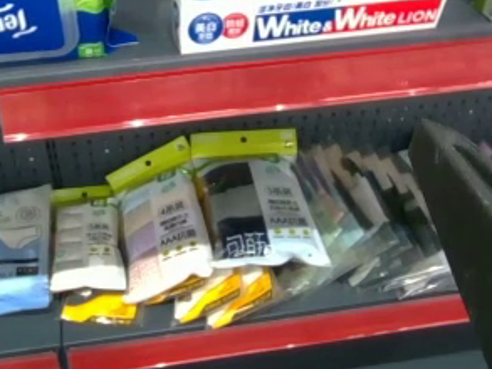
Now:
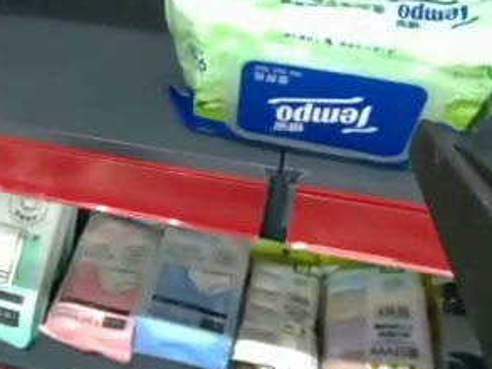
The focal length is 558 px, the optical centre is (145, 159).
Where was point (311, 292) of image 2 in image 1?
[109, 218]
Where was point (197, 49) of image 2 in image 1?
out of view
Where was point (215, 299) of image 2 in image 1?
[26, 249]
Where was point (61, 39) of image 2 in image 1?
out of view
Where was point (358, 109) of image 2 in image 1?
[14, 14]
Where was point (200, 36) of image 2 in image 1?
out of view
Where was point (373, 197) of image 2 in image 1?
[55, 82]
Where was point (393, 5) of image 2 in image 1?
out of view
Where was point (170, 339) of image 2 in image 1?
out of view
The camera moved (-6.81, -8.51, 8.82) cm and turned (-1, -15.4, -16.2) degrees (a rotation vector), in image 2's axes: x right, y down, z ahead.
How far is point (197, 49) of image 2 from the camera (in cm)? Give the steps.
Match in image 1: out of view, so can't triangulate
Depth by eye ≈ 30.5 cm
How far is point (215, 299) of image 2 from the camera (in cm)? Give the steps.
Match in image 1: (26, 249)
Lens distortion: small
Without the rotation = (26, 249) rotated by (1, 15.4, 16.2) degrees = (158, 222)
Disparity in y = 222 − 299 = -77 px
Pixels from centre = 222 − 159 = 63 px
Depth = (focal length × move down − pixels from centre × move ahead) ÷ disparity = (558 × (-8.51) − 63 × 8.82) ÷ (-77) = (-4748.58 − 555.66) ÷ (-77) = -5304.24 ÷ (-77) = 68.9 cm
